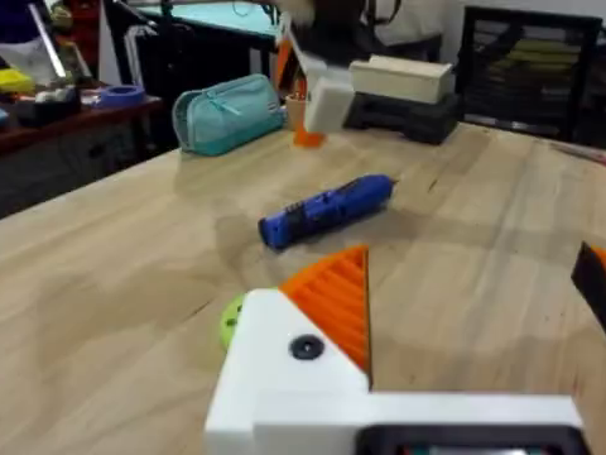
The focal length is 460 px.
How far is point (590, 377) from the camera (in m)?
0.402
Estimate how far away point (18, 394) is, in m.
0.354
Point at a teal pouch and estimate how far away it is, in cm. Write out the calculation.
Location: (226, 114)
Edges: (219, 84), (235, 147)
Apparent span = √((235 − 219)² + (147 − 84)²) = 65 px
True span ≈ 10.8 cm
Distance from the camera = focal length × true span ÷ apparent span = 460 × 10.8 ÷ 65 = 76.4 cm
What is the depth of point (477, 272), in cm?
52.8
